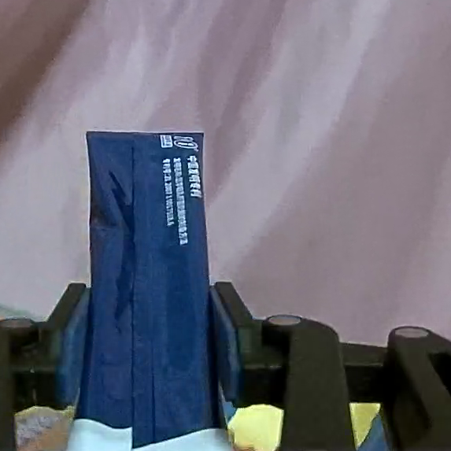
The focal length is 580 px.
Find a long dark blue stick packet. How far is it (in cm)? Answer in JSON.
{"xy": [149, 379], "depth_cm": 11.7}
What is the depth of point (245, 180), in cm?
40.6
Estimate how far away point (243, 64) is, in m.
0.421
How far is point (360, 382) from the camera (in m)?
0.091
